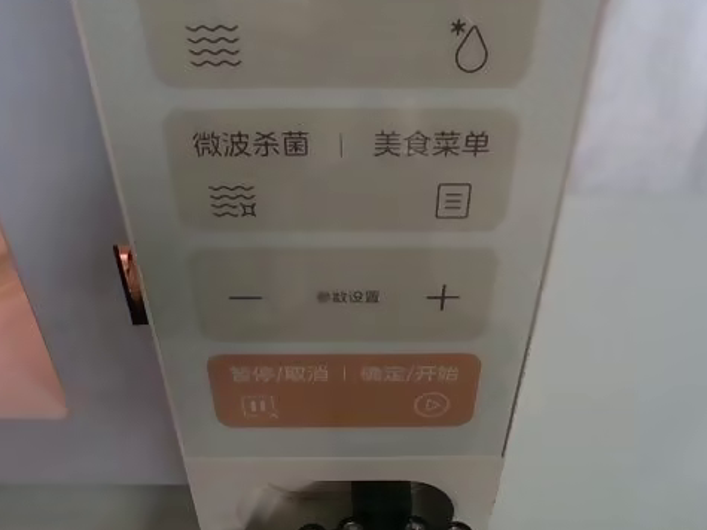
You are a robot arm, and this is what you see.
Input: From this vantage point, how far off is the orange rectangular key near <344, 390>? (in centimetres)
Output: 13.0 centimetres
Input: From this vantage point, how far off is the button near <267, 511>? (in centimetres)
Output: 15.7 centimetres
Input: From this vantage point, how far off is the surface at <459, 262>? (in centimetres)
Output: 11.1 centimetres
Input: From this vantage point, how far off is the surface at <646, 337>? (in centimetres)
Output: 28.1 centimetres
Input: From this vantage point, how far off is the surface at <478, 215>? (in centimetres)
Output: 10.6 centimetres
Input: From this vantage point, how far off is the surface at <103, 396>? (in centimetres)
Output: 16.3 centimetres
